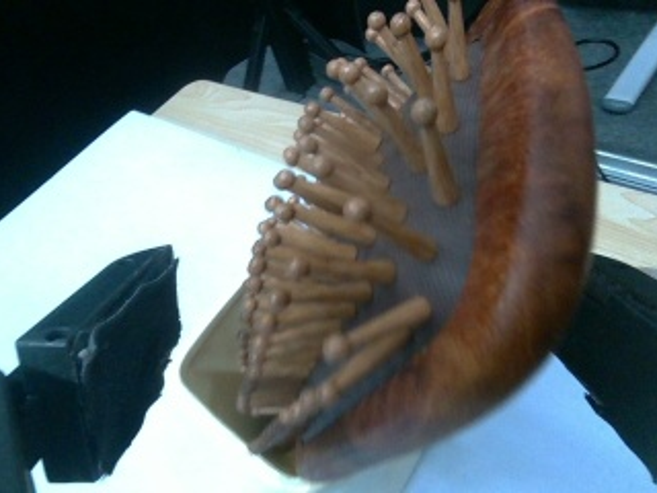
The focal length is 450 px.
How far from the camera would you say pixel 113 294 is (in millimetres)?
71

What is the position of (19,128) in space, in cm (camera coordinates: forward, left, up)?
(94.5, 67.3, 25.7)

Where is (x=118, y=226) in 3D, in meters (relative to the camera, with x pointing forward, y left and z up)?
(0.407, 0.195, 0.018)

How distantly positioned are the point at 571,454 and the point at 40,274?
1.394 feet

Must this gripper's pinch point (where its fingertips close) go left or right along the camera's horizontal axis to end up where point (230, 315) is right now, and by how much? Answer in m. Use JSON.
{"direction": "left", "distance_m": 0.046}

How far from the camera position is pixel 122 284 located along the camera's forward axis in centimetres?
7.4

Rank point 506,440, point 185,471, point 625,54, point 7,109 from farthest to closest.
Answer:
point 625,54 > point 7,109 > point 185,471 > point 506,440

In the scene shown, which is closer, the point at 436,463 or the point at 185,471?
the point at 436,463

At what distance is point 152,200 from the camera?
418mm

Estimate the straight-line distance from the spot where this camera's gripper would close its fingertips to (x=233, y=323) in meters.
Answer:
0.086

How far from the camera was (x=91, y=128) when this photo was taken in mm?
1057

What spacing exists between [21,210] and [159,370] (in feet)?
1.588

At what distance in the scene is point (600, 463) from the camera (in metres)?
0.214

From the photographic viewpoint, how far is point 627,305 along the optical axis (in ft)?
0.238

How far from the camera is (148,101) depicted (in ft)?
3.785

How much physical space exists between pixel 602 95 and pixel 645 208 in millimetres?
1059

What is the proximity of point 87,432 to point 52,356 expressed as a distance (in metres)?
0.013

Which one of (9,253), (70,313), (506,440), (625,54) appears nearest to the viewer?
(70,313)

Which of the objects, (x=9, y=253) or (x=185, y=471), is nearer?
(x=185, y=471)

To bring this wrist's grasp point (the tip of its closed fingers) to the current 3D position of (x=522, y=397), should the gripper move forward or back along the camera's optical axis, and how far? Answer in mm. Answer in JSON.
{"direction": "forward", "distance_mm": 127}

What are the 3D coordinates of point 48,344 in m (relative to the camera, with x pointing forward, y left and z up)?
(0.060, 0.038, -0.013)

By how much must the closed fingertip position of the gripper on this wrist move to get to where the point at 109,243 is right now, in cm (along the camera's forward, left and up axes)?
(28.3, 20.3, 0.9)

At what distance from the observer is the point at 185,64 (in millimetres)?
1204

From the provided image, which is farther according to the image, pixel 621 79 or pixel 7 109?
pixel 621 79

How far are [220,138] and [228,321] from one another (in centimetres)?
32.6

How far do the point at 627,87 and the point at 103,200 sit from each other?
1.228 m

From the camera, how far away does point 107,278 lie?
3.01 inches
